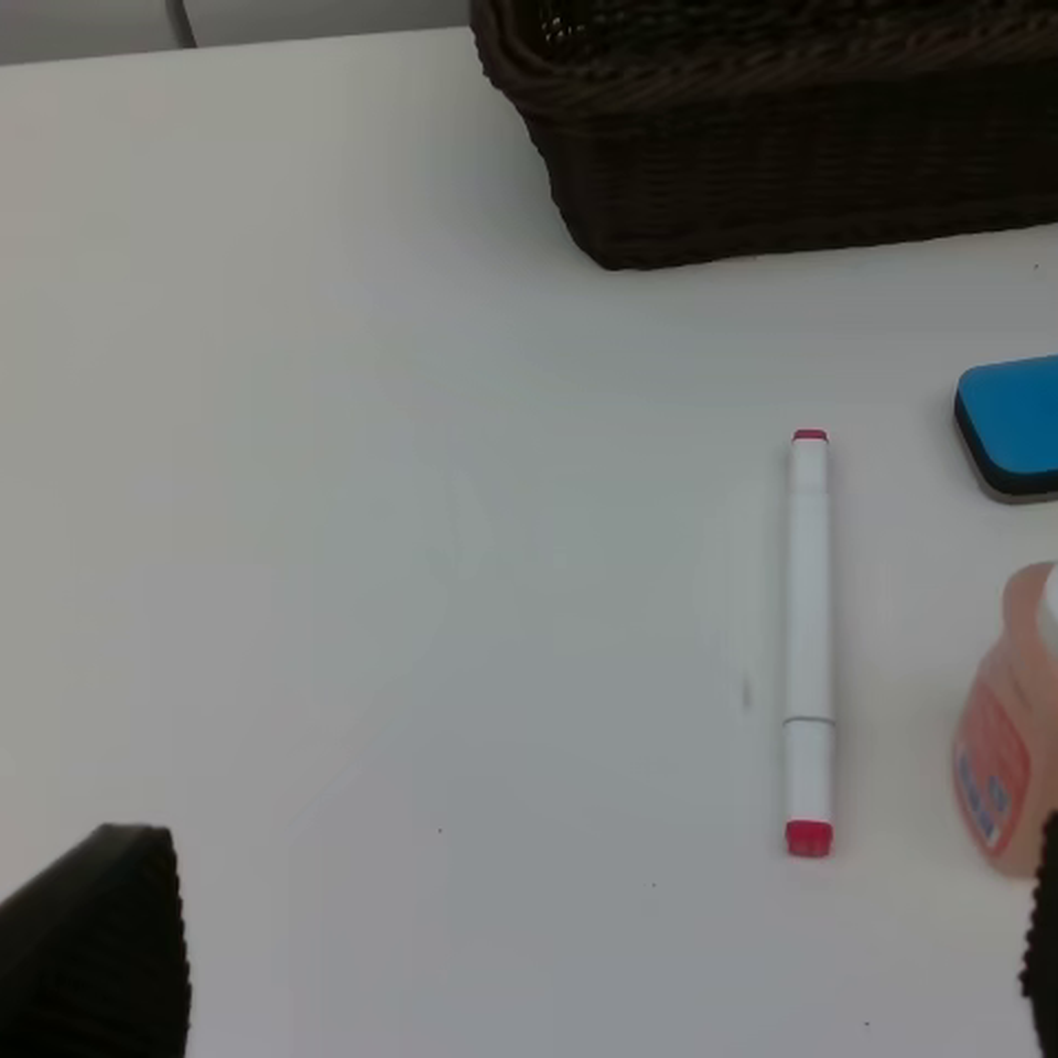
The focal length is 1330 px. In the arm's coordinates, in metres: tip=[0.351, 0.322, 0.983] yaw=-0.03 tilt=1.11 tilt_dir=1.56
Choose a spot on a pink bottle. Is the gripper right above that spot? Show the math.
Pink bottle: pixel (1056, 717)
Spot straight below the gripper: below the picture
Offset right in the picture ≈ 0.106 m
Offset up in the picture ≈ 0.110 m
Picture right, in the arm's axes = (cos(yaw), sin(yaw)) = (cos(-0.03), sin(-0.03)) = (1.000, -0.030)
Picture up, in the arm's axes = (-sin(yaw), cos(yaw)) = (0.030, 1.000)
Move = offset right × picture right + offset up × picture up = 0.106 × (1.000, -0.030) + 0.110 × (0.030, 1.000) = (0.109, 0.107) m
New position = tip + move = (0.351, 0.322) + (0.109, 0.107) = (0.460, 0.429) m
Distance to move = √(0.109² + 0.107²) = 0.153 m
Lined up (within 0.02 m)? 0.153 ≥ 0.02, so no
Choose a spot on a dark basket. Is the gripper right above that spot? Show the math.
Dark basket: pixel (862, 111)
Spot straight below the gripper: below the picture
Offset right in the picture ≈ 0.096 m
Offset up in the picture ≈ 0.353 m
Picture right, in the arm's axes = (cos(yaw), sin(yaw)) = (cos(-0.03), sin(-0.03)) = (1.000, -0.030)
Picture up, in the arm's axes = (-sin(yaw), cos(yaw)) = (0.030, 1.000)
Move = offset right × picture right + offset up × picture up = 0.096 × (1.000, -0.030) + 0.353 × (0.030, 1.000) = (0.107, 0.350) m
New position = tip + move = (0.351, 0.322) + (0.107, 0.350) = (0.458, 0.672) m
Distance to move = √(0.107² + 0.350²) = 0.366 m
Lined up (within 0.02 m)? 0.366 ≥ 0.02, so no
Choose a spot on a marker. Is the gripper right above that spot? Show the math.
Marker: pixel (807, 640)
Spot straight below the gripper: below the picture
Offset right in the picture ≈ 0.066 m
Offset up in the picture ≈ 0.183 m
Picture right, in the arm's axes = (cos(yaw), sin(yaw)) = (cos(-0.03), sin(-0.03)) = (1.000, -0.030)
Picture up, in the arm's axes = (-sin(yaw), cos(yaw)) = (0.030, 1.000)
Move = offset right × picture right + offset up × picture up = 0.066 × (1.000, -0.030) + 0.183 × (0.030, 1.000) = (0.071, 0.181) m
New position = tip + move = (0.351, 0.322) + (0.071, 0.181) = (0.422, 0.503) m
Distance to move = √(0.071² + 0.181²) = 0.194 m
Lined up (within 0.02 m)? 0.194 ≥ 0.02, so no
